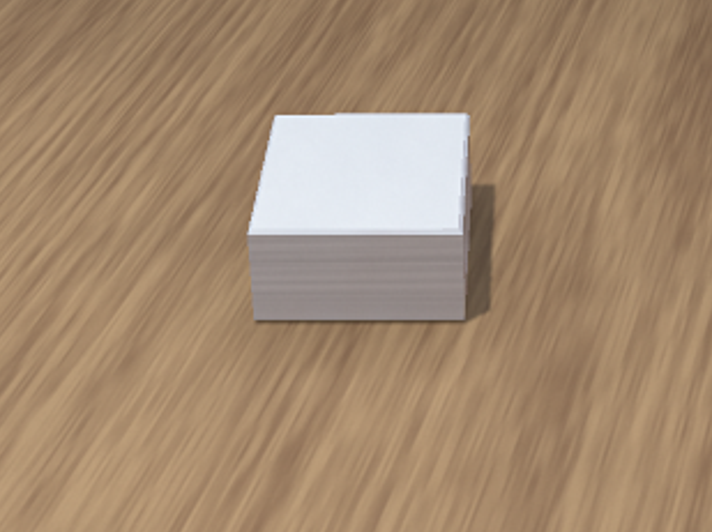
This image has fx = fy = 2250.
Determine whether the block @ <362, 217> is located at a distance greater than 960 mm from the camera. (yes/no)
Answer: no
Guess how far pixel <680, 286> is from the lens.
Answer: 581 mm
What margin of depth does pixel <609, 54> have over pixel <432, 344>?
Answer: 142 mm
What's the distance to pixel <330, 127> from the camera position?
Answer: 608 mm
